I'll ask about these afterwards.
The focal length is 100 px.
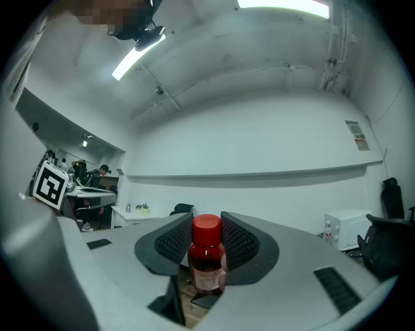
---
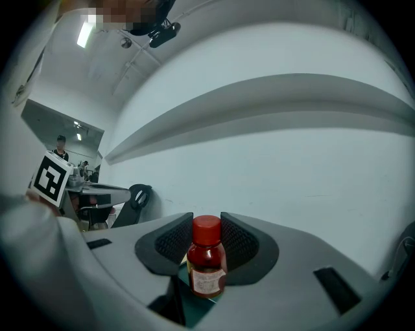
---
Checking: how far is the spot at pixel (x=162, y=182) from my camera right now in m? 0.63 metres
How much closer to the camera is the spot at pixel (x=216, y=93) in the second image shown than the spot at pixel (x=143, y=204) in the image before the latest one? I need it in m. 1.44 metres
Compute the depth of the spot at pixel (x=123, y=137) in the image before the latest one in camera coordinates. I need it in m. 2.37 metres
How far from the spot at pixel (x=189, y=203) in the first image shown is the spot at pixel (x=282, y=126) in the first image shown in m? 1.77 metres
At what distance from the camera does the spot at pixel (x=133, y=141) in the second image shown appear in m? 0.89 metres
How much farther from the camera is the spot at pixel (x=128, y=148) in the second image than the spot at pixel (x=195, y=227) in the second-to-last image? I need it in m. 1.00 metres
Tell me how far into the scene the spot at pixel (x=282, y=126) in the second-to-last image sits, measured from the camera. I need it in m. 1.12 metres
